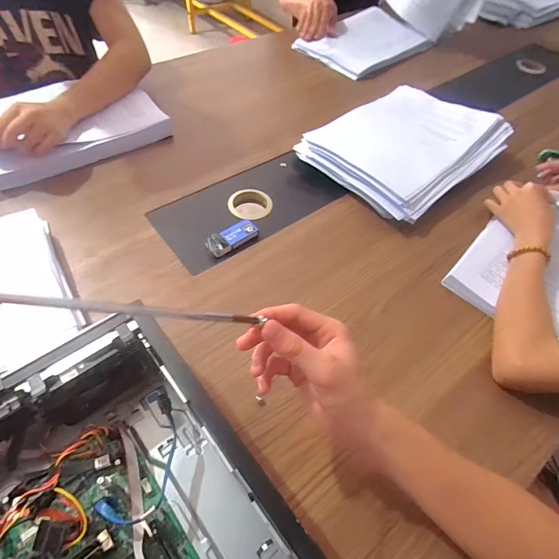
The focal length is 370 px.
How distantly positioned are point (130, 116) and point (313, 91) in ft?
2.003

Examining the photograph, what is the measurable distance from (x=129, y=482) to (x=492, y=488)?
0.322m

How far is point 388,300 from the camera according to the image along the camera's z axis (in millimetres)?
511

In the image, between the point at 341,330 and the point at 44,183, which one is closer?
the point at 341,330

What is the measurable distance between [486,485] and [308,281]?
29.9cm

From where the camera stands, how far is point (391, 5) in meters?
1.210

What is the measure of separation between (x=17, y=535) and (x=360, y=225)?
54.9cm

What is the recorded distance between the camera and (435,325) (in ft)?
1.630

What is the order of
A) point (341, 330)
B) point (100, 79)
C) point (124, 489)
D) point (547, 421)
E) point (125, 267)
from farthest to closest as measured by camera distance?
point (100, 79), point (125, 267), point (547, 421), point (124, 489), point (341, 330)

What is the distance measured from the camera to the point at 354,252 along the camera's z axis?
0.560m

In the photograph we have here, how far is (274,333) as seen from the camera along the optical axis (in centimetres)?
28.5

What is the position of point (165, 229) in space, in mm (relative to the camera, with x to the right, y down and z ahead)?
(-172, -75, 562)

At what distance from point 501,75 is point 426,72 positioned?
0.232 meters

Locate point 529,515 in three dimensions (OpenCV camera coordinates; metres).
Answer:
(0.213, 0.201, 0.317)

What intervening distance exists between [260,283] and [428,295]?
23.7 centimetres

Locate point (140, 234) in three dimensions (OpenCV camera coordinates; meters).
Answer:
(-0.209, -0.067, 0.559)

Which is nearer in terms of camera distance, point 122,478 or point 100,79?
point 122,478

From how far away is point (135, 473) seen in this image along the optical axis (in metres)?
0.349

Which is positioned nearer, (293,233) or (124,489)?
(124,489)

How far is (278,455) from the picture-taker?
1.266 ft

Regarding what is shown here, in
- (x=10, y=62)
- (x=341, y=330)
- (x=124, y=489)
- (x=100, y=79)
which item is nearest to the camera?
(x=341, y=330)

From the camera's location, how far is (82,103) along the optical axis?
0.660m

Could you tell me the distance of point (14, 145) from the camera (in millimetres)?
570
